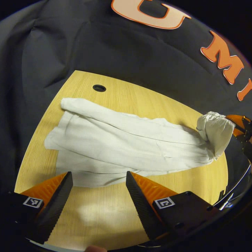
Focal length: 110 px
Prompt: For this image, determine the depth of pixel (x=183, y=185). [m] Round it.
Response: 0.28 m.

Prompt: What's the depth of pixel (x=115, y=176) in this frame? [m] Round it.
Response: 0.22 m.

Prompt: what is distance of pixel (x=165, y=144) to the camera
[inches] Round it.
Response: 14 in.

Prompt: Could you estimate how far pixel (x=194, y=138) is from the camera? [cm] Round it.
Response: 47 cm.

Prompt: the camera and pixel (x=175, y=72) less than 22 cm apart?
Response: No.

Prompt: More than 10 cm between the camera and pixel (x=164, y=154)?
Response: Yes.

